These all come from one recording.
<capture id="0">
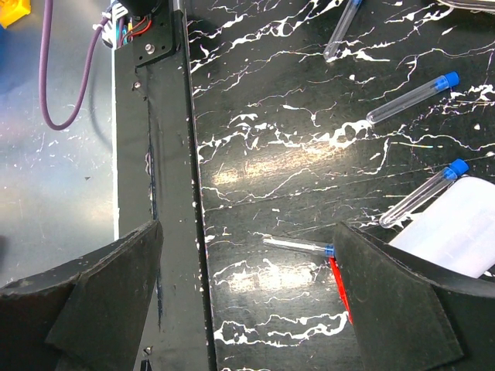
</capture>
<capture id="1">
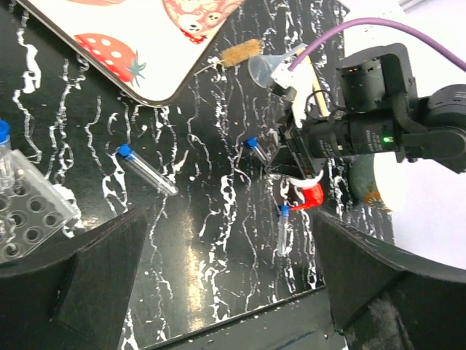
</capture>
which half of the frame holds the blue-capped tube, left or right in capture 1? left
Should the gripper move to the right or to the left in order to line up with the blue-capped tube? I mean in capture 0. right
